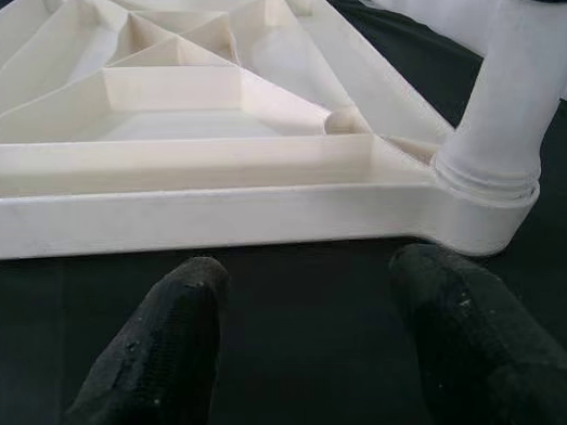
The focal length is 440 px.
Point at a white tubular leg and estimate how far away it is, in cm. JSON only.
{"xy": [488, 159], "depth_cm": 20.9}
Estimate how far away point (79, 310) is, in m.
0.187
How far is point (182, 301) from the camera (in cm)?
7.5
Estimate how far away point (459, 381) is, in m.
0.068
